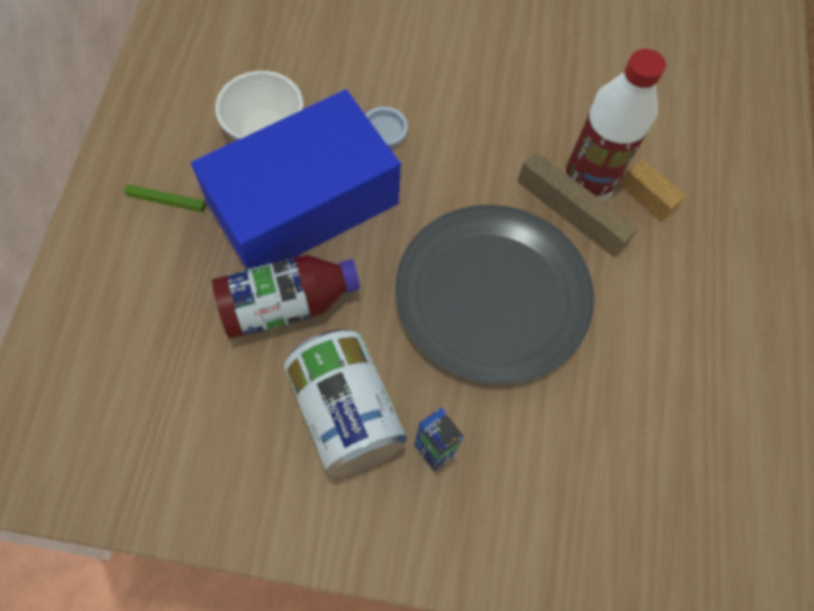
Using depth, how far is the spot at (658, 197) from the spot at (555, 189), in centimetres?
10.4
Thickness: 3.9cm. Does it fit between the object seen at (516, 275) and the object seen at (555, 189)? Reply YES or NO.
NO
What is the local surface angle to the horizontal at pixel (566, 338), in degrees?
22
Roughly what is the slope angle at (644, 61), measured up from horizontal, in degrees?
0
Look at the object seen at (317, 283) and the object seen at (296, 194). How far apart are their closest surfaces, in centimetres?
0.8
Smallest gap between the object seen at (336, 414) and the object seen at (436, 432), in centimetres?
0.8
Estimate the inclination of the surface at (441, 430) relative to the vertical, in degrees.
90
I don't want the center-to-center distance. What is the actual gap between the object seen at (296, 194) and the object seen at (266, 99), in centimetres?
0.9
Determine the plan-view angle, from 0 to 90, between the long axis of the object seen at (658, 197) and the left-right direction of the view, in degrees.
50
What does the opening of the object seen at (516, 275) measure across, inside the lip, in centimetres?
18.9
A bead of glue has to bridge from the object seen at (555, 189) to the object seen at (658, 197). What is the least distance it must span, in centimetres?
4.7
